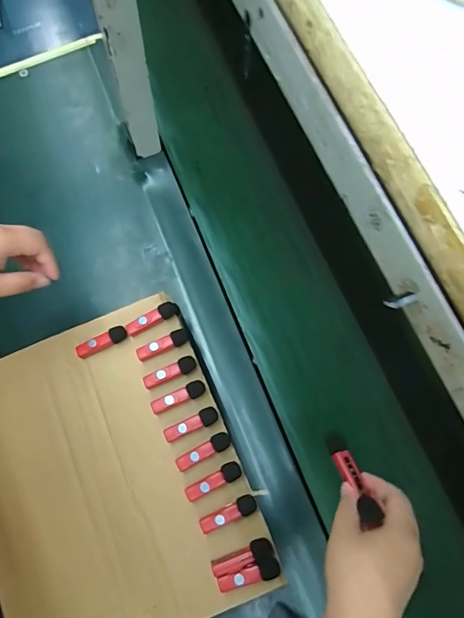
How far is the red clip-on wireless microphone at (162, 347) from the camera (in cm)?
49.9
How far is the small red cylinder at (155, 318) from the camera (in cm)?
50.8
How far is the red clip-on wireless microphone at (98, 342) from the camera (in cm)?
50.5
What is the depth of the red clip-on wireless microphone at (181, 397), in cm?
48.2
